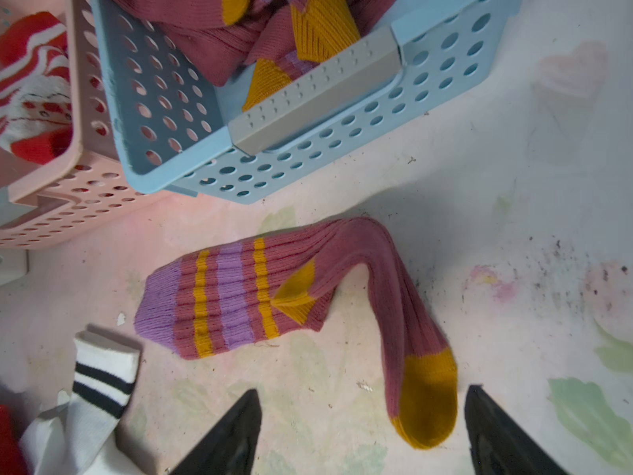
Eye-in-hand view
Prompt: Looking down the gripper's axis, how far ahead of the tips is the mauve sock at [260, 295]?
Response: That'd be 10.0 cm.

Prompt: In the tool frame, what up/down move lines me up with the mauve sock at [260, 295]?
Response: It's 3.3 cm down in the gripper's frame.

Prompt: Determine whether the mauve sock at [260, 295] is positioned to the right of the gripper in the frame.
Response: no

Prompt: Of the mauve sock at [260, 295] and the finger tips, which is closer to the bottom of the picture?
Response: The finger tips are closer to the bottom edge than the mauve sock at [260, 295].

